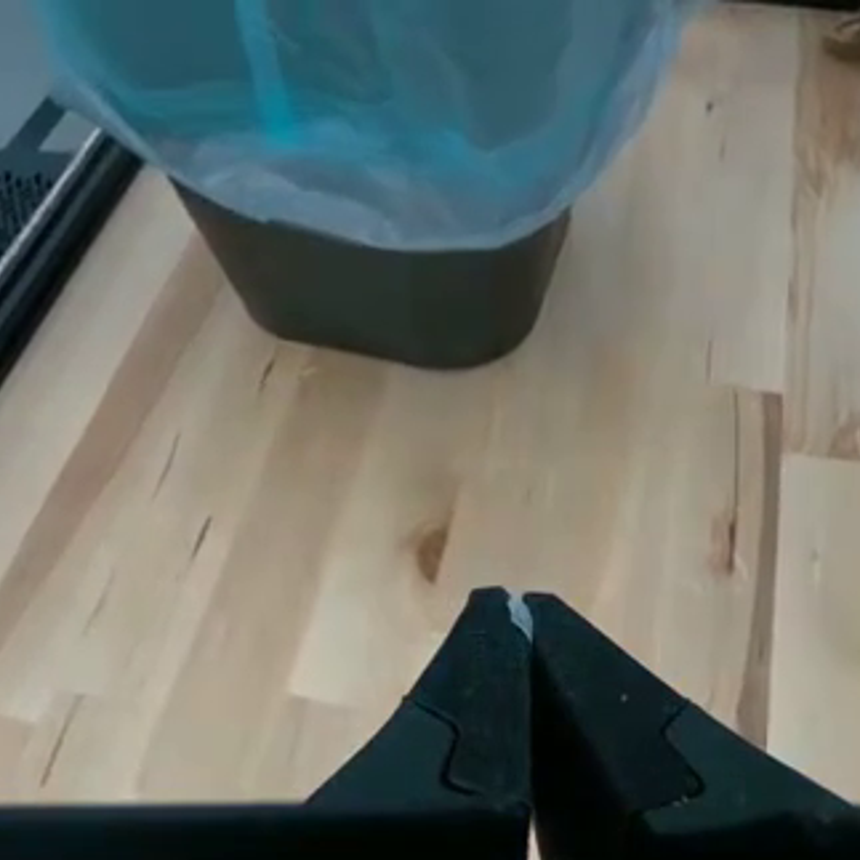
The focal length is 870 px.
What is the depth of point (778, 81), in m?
0.524
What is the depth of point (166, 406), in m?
0.402
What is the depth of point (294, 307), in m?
0.393
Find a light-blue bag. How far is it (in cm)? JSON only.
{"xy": [403, 123], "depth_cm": 27.1}
